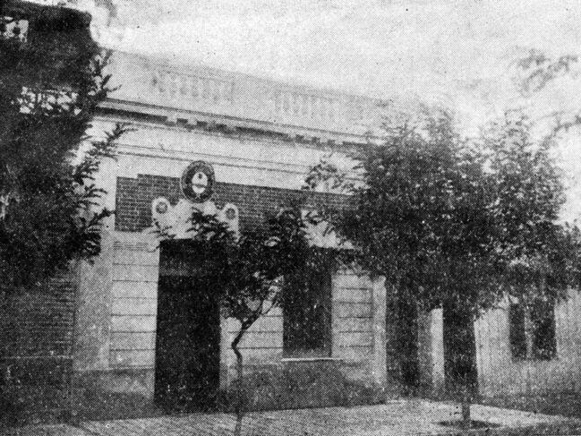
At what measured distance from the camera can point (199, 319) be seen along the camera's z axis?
11457 millimetres

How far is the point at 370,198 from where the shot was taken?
923 centimetres

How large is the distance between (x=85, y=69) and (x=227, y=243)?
2848 mm

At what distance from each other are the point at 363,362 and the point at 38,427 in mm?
6178

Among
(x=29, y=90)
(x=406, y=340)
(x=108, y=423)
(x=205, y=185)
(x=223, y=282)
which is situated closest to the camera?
(x=29, y=90)

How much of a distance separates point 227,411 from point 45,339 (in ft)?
11.0

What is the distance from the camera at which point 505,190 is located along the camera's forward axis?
8.72 meters

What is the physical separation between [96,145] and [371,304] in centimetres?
767

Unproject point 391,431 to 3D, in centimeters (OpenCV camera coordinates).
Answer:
(151, 319, 892)

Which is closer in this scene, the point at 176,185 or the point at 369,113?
the point at 176,185

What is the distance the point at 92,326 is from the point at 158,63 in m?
4.78

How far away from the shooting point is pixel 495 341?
14969 millimetres

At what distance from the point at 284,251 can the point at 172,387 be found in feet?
14.9

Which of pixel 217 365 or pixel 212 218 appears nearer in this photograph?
pixel 212 218

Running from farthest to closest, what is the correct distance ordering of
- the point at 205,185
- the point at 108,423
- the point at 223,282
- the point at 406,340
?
1. the point at 406,340
2. the point at 205,185
3. the point at 108,423
4. the point at 223,282

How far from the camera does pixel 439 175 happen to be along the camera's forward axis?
877cm

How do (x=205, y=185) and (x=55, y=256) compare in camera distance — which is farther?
(x=205, y=185)

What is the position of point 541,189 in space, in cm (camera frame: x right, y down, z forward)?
(371, -42, 879)

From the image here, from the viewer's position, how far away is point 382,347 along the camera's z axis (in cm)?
1258

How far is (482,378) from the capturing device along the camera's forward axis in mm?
14610

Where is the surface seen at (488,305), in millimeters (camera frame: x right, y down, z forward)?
(3026, 1342, 9109)

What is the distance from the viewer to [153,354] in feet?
34.1

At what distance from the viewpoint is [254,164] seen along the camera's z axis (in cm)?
1168
